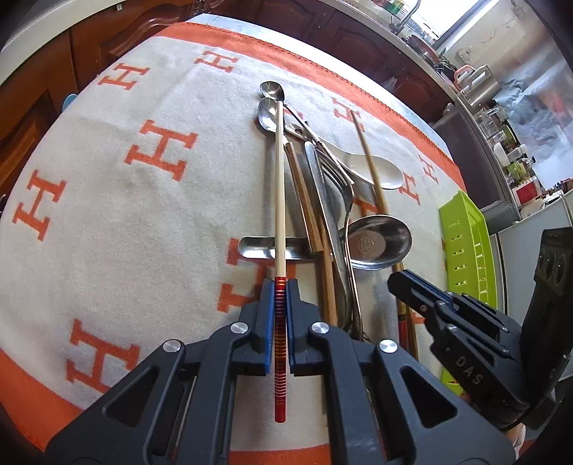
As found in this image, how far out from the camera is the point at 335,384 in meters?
0.050

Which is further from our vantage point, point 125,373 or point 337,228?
point 337,228

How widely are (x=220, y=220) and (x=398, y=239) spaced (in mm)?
125

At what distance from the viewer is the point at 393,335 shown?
153 mm

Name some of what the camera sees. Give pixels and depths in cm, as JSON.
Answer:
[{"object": "pale chopstick", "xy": [278, 186], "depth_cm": 14.2}]

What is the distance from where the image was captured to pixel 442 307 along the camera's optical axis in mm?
101

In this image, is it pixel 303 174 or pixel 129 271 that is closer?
pixel 129 271

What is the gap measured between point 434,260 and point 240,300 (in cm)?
22.6

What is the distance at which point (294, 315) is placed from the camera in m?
0.088

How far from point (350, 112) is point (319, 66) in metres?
0.114

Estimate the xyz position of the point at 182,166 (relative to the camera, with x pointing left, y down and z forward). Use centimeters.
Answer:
(6.6, -3.9, 13.5)

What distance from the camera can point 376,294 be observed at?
6.32 inches

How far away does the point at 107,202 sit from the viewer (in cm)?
10.6

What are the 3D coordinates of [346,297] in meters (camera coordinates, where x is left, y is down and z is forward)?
(-0.044, 0.049, 0.138)

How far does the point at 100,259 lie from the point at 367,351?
141 millimetres

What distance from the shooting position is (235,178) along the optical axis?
0.486ft

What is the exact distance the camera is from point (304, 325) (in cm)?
8.3

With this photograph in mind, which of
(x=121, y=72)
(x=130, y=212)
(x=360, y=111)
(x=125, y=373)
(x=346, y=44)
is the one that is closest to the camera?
(x=125, y=373)
